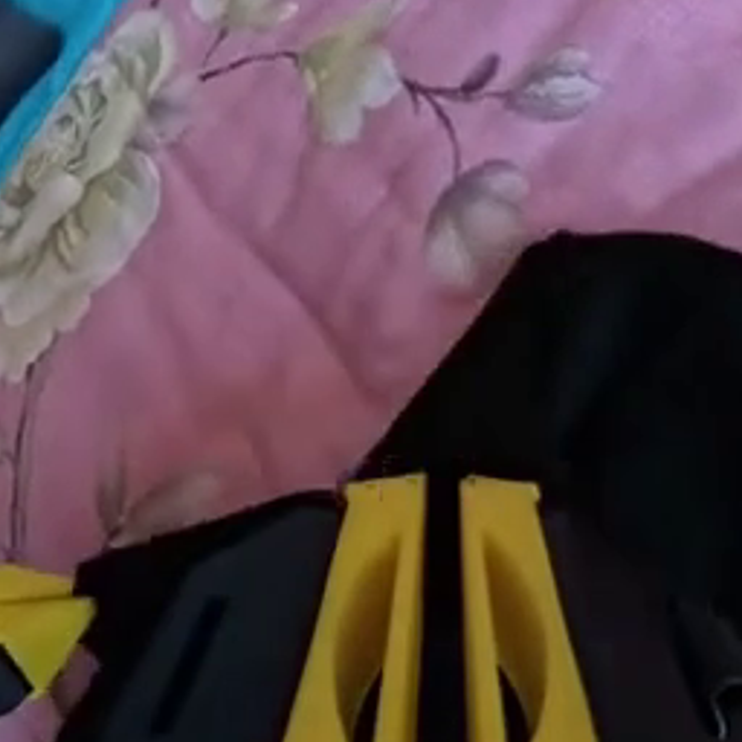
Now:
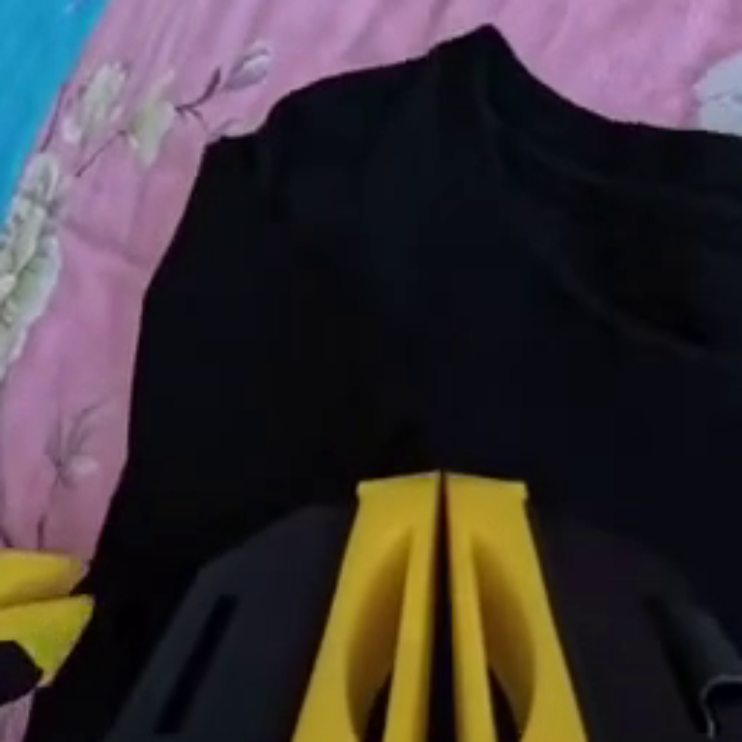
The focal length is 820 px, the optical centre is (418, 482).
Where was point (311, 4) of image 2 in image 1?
[686, 34]
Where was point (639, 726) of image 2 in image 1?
on the gripper
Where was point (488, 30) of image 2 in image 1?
out of view
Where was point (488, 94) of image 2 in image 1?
out of view
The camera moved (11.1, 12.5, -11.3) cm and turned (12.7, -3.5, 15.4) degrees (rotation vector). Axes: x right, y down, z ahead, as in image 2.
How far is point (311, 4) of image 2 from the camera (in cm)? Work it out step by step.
Same point in image 1: (686, 34)
Lens distortion: too large to triangulate
Depth ≈ 34.2 cm
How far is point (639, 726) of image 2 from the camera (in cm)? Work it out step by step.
Same point in image 1: it moves with the camera, so can't triangulate
Depth ≈ 7.9 cm
